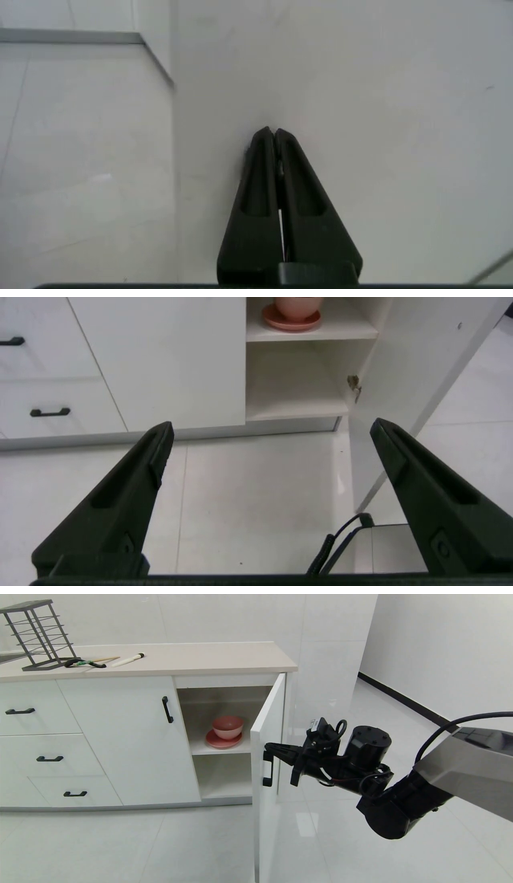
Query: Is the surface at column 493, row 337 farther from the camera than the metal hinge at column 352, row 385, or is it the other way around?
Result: the surface at column 493, row 337
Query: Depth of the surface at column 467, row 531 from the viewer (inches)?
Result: about 2.8 inches
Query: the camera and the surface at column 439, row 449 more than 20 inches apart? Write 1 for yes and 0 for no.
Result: 1
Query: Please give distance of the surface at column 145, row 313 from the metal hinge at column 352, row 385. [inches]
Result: about 25.0 inches
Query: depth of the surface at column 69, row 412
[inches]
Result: about 29.2 inches
